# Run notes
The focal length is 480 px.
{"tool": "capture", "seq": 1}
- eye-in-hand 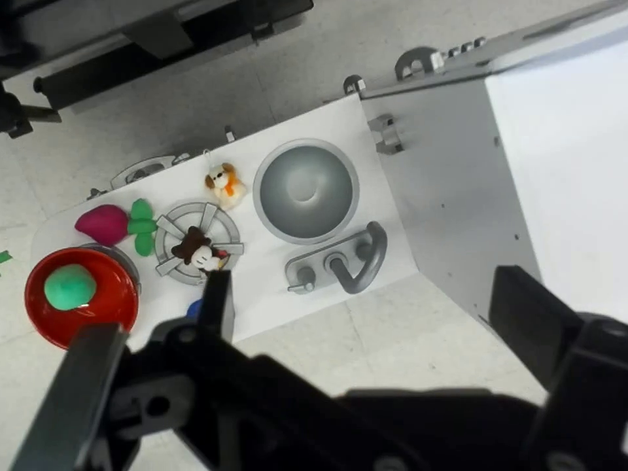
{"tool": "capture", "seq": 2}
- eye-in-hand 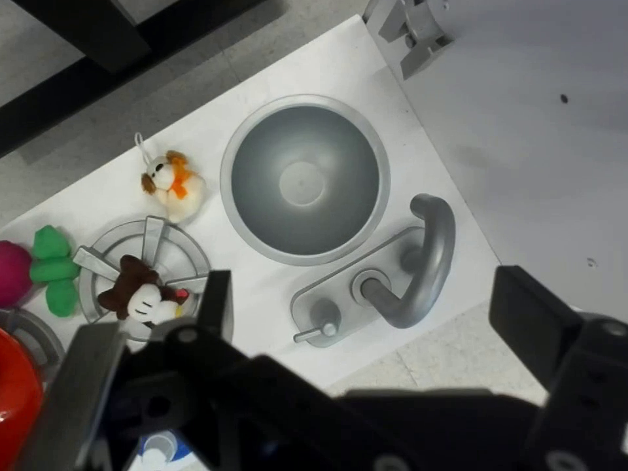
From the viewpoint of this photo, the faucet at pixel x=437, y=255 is 14 in away.
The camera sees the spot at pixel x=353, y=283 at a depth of 19 in.
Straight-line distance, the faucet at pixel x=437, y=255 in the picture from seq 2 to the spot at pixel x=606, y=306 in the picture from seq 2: 5 in.
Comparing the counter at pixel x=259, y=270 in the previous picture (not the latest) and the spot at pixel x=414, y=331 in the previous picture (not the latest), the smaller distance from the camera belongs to the counter at pixel x=259, y=270 in the previous picture (not the latest).
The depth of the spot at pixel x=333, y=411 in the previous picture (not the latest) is 3 in.
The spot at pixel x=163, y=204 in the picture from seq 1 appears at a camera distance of 28 in.
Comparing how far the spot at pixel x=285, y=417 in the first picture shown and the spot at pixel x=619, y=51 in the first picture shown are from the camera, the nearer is the spot at pixel x=285, y=417 in the first picture shown.
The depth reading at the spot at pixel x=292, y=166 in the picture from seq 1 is 29 in.
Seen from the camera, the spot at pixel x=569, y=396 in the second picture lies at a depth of 4 in.
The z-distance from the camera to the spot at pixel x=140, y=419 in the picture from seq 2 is 4 in.
